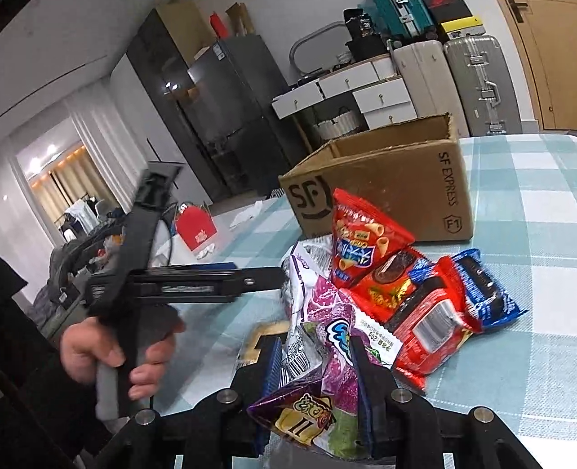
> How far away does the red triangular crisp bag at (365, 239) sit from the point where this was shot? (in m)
0.228m
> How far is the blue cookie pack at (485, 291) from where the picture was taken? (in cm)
14.6cm
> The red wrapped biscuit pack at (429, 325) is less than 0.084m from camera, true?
nope
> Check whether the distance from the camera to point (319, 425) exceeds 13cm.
nope
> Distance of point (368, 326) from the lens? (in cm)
13.1cm
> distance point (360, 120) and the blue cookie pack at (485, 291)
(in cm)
192.9cm
